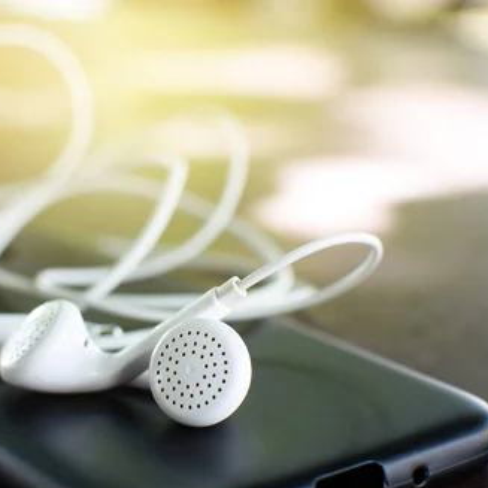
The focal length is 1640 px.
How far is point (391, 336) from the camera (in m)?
0.35
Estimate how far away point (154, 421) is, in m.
0.27
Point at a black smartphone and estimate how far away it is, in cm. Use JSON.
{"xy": [172, 469], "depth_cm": 25.4}
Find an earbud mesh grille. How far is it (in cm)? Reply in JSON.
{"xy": [191, 369], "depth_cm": 26.7}
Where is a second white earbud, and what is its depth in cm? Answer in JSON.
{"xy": [200, 372], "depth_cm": 26.6}
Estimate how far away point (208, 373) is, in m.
0.27
